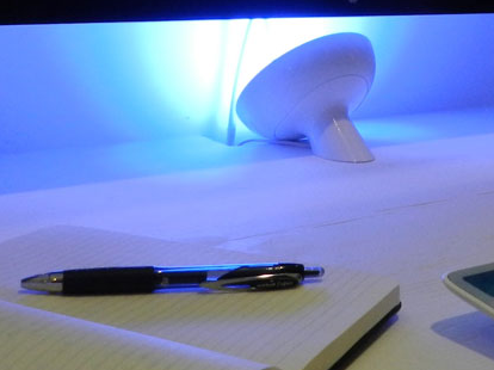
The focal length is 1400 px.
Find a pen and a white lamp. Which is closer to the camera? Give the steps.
Pen: pixel (171, 278), depth: about 66.0 cm
White lamp: pixel (313, 96), depth: about 102.9 cm
Compare the depths: 66.0 < 102.9
Closer to the camera: pen
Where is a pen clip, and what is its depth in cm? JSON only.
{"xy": [260, 277], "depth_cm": 66.2}
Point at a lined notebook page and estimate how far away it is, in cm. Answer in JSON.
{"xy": [187, 313], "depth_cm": 63.6}
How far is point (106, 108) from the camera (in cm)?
103.1
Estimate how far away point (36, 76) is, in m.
0.990
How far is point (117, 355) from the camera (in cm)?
55.2
